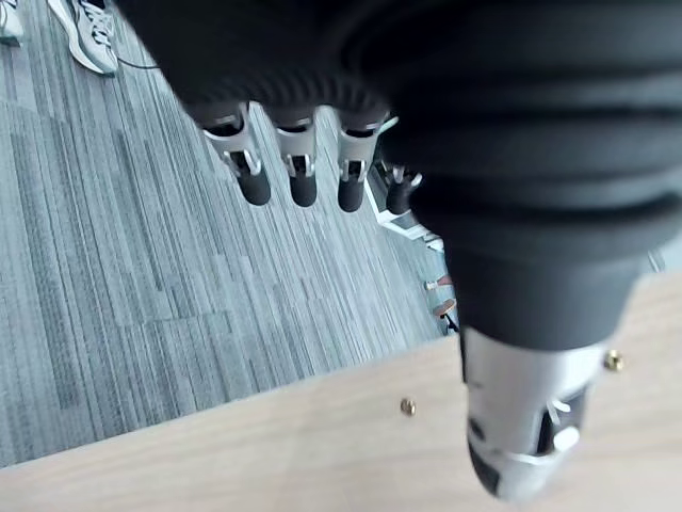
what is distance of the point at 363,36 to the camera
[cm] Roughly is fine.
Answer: 5
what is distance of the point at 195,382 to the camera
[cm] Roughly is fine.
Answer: 75
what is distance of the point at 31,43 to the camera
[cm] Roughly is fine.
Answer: 76
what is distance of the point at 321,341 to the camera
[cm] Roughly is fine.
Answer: 122
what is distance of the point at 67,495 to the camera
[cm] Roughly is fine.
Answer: 24
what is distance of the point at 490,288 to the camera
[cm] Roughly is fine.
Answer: 5
